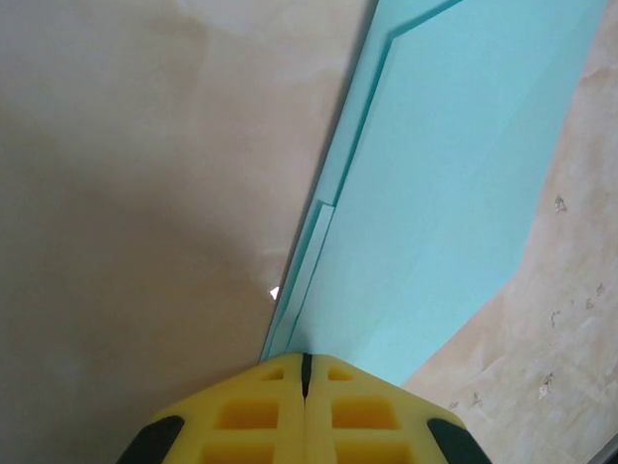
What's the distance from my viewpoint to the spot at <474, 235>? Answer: 12 cm
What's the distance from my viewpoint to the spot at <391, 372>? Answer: 12 cm
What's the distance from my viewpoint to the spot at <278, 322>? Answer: 9 cm
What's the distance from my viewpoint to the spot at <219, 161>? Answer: 7 cm
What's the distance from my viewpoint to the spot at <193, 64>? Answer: 6 cm
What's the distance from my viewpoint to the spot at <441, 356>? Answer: 13 cm
